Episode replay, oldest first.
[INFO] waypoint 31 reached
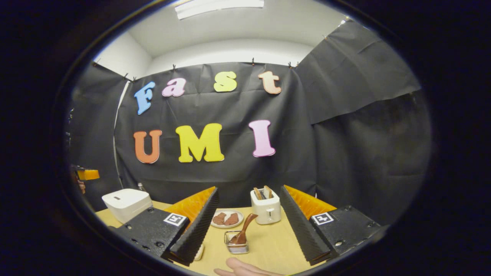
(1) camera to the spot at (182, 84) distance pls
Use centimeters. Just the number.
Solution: 86.5
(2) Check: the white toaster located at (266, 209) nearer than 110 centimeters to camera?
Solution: yes
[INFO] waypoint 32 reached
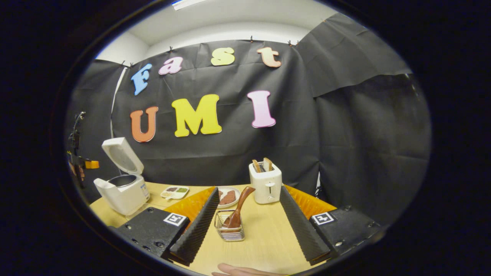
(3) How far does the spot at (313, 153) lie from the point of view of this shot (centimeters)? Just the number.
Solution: 84.1
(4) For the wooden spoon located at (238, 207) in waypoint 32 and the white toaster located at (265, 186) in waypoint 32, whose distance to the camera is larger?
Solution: white toaster
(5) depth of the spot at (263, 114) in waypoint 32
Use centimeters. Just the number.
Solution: 81.6
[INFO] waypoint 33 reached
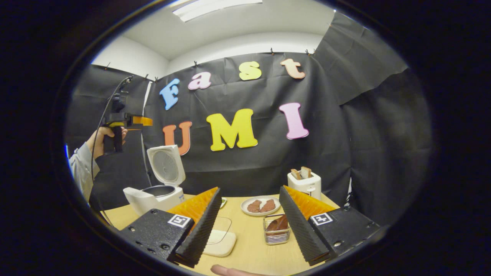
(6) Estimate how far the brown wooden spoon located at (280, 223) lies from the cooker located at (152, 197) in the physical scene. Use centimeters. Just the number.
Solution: 46.3
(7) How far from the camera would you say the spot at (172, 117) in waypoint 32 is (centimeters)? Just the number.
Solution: 76.0
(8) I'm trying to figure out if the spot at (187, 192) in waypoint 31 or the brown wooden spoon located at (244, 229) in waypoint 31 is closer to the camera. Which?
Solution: brown wooden spoon located at (244, 229) in waypoint 31
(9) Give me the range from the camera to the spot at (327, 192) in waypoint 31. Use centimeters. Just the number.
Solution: 71.0
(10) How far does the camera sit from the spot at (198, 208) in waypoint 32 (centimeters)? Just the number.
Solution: 9.1
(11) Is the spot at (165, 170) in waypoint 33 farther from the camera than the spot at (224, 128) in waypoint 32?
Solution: no
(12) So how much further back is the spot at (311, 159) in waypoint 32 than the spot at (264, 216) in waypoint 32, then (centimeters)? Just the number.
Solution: 46.1
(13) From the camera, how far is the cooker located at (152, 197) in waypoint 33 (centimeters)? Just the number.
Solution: 31.1
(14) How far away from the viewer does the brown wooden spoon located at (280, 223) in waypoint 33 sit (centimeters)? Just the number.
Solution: 27.8
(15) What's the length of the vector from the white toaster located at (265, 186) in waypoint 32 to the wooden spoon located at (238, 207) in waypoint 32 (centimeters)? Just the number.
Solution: 16.8
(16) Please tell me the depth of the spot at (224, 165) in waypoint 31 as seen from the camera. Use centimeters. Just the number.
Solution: 85.0
